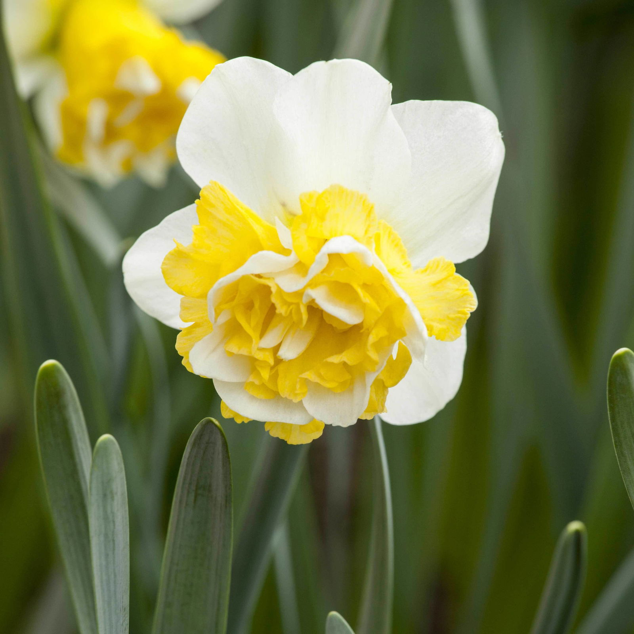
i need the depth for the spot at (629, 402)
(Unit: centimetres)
approximately 21.4 cm
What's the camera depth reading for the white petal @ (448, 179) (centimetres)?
approximately 22.0 cm
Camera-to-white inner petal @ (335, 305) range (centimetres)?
approximately 19.9 cm
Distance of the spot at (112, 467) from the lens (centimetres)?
approximately 21.7 cm
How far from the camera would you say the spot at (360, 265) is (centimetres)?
approximately 20.2 cm
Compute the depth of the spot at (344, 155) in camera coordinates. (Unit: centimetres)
approximately 21.9 cm
